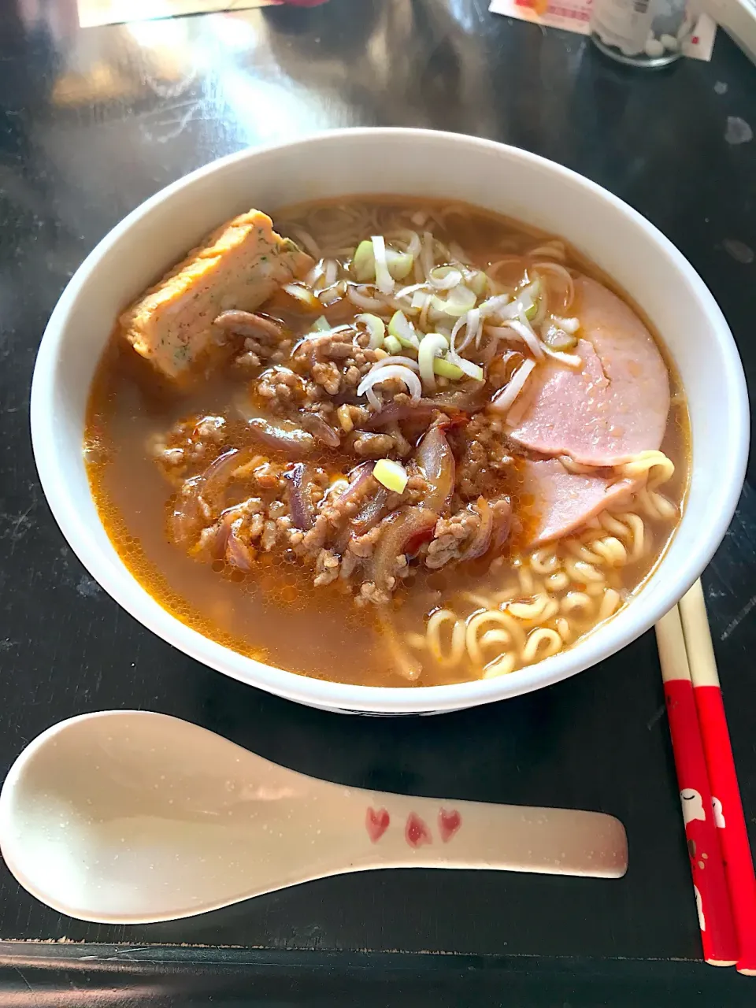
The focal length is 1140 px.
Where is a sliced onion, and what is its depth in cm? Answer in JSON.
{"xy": [436, 468], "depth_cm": 31.0}
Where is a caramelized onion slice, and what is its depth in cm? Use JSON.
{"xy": [205, 491], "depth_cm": 31.1}
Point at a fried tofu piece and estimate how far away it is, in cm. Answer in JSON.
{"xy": [209, 292], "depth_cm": 32.3}
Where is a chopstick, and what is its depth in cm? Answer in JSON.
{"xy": [695, 796], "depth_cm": 29.3}
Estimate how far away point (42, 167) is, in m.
0.400
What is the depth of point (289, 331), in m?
0.338
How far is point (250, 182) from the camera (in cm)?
33.0
